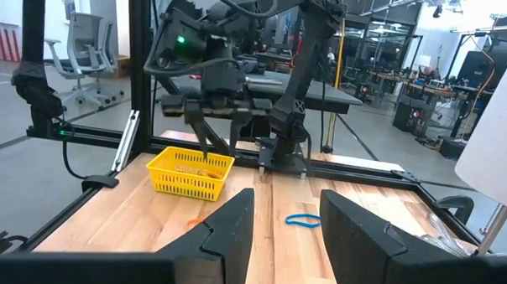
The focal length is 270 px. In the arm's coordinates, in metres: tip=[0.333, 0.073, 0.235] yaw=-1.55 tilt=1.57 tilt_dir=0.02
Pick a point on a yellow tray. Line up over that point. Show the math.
Yellow tray: at (189, 176)
Where the gripper would land: below the picture
Offset right in the picture ≈ -0.130 m
Offset up in the picture ≈ 0.370 m
Picture right, in the arm's axes = (cos(yaw), sin(yaw)) = (cos(-1.55), sin(-1.55)) = (0.021, -1.000)
Picture up, in the arm's axes = (-sin(yaw), cos(yaw)) = (1.000, 0.021)
Move = offset right × picture right + offset up × picture up = -0.130 × (0.021, -1.000) + 0.370 × (1.000, 0.021) = (0.367, 0.138) m
Goal = tip + move = (0.333, 0.073) + (0.367, 0.138) = (0.700, 0.211) m
Distance to move = √(0.367² + 0.138²) = 0.392 m
Lined up before moving (within 0.02 m)? 0.392 ≥ 0.02, so no
